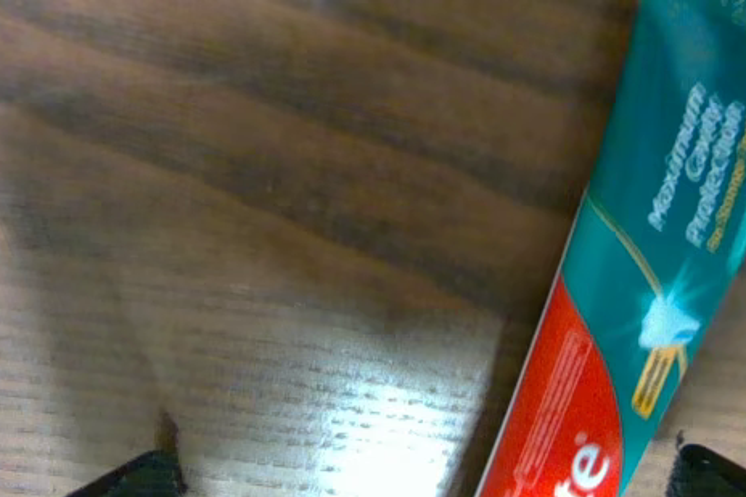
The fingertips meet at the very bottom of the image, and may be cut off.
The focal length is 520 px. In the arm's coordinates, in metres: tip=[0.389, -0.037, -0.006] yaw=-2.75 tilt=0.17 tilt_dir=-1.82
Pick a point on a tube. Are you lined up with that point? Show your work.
Tube: pixel (737, 65)
Where the gripper would land: (406, 456)
Error right in the image ≈ 0.046 m
Error up in the image ≈ 0.070 m
Image right, in the arm's axes = (cos(yaw), sin(yaw)) = (cos(-2.75), sin(-2.75)) = (-0.924, -0.382)
Image up, in the arm's axes = (-sin(yaw), cos(yaw)) = (0.382, -0.924)
Move = error right × image right + error up × image up = 0.046 × (-0.924, -0.382) + 0.070 × (0.382, -0.924) = (-0.016, -0.082) m
Target = tip + move = (0.389, -0.037) + (-0.016, -0.082) = (0.373, -0.119) m
Length of the move = √((-0.016)² + (-0.082)²) = 0.084 m
Lined up (within 0.02 m)? 0.084 ≥ 0.02, so no
